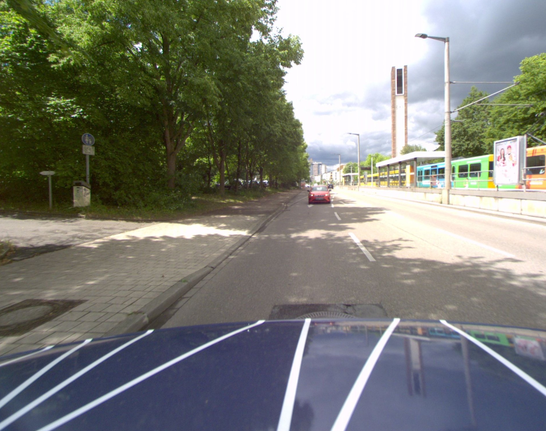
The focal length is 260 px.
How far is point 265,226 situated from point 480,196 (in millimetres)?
9806

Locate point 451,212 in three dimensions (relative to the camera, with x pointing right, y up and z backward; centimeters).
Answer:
(863, 10, -1165)

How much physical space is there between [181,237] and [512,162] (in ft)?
40.3

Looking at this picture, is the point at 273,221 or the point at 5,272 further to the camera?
the point at 273,221

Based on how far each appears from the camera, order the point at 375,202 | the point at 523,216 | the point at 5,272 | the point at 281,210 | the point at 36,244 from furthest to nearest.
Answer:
the point at 375,202
the point at 281,210
the point at 523,216
the point at 36,244
the point at 5,272

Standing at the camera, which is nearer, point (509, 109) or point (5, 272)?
point (5, 272)

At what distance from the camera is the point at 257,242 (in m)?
8.06

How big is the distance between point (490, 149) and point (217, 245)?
30.8 m

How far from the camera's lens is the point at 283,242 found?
7.81m

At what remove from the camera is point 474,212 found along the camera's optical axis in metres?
10.5

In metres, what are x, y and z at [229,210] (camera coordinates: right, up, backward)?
(-2.37, 0.33, -15.76)

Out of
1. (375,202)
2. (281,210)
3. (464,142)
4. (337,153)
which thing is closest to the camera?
(281,210)

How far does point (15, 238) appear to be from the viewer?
7432 mm

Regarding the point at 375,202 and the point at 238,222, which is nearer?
the point at 238,222

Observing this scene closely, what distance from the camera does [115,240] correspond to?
25.4ft

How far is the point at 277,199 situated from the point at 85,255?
21041mm

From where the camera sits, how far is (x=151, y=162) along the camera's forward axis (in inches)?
527

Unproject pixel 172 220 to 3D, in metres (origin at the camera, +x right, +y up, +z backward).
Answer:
(-3.87, -0.13, -11.12)

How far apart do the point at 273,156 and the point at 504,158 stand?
65.6 ft

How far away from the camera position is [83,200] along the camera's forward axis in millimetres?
9742

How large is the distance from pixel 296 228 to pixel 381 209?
715cm

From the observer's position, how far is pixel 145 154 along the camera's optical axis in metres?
12.7

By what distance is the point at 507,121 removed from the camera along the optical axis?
20428 millimetres
